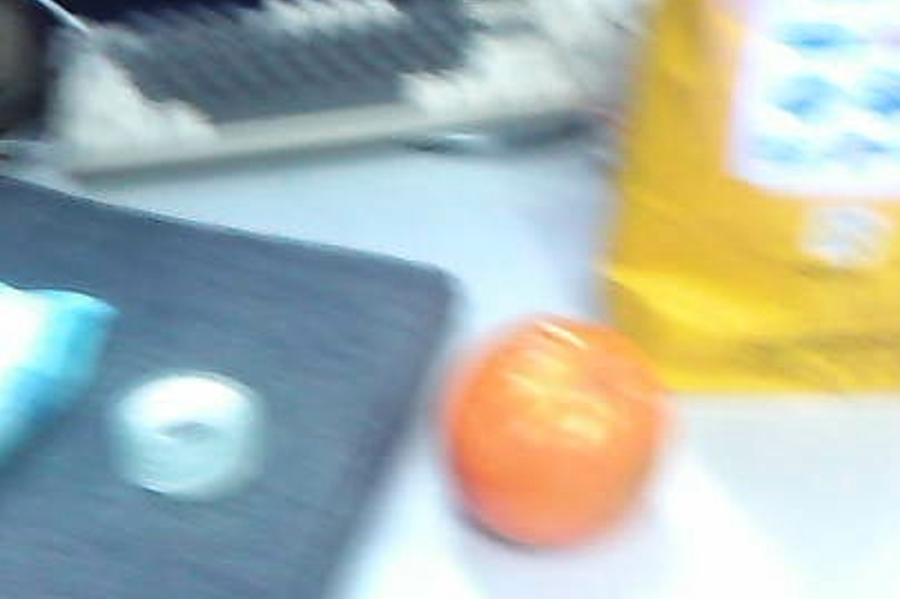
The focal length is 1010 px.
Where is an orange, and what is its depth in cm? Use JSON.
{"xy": [558, 413], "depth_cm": 31.5}
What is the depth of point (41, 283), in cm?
44.9
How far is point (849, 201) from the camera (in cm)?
34.2
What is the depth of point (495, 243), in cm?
51.8
